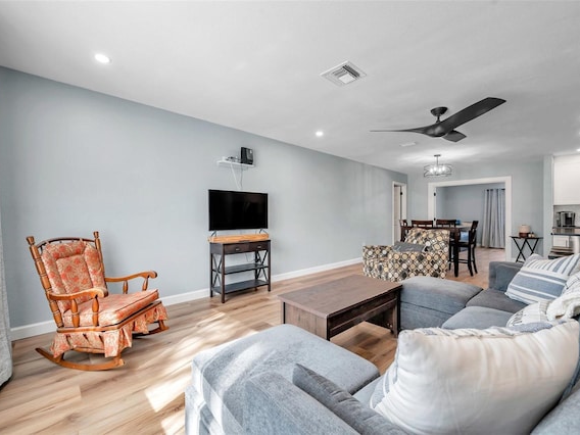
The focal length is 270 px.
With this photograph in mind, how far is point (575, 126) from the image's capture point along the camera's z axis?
389 cm

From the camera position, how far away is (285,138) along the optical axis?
4.56 m

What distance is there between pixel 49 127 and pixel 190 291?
2368 millimetres

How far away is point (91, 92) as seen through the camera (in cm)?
288

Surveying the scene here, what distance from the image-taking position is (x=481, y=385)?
584 millimetres

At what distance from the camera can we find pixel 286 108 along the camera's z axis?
331cm

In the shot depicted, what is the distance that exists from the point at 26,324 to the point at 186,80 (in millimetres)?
2766

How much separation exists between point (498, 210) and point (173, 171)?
399 inches

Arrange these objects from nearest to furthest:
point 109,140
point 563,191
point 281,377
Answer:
point 281,377
point 109,140
point 563,191

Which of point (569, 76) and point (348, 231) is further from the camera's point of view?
point (348, 231)

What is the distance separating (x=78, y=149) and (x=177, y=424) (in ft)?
9.04

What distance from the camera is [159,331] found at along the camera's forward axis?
2.55 meters

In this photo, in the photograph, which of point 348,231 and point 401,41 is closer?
point 401,41

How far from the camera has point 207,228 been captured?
150 inches

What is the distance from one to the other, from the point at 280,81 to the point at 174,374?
266 cm

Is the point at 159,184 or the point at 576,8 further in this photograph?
the point at 159,184

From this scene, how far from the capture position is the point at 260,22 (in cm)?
185

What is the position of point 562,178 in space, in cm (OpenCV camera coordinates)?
(545, -79, 559)

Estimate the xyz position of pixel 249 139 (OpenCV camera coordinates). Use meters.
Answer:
(-0.64, -1.23, 4.29)

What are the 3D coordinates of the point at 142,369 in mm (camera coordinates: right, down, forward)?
(-1121, 1150, 2048)

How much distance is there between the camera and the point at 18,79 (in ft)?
8.16

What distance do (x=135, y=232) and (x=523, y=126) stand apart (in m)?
5.33

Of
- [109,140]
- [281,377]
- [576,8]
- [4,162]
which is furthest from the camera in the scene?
[109,140]
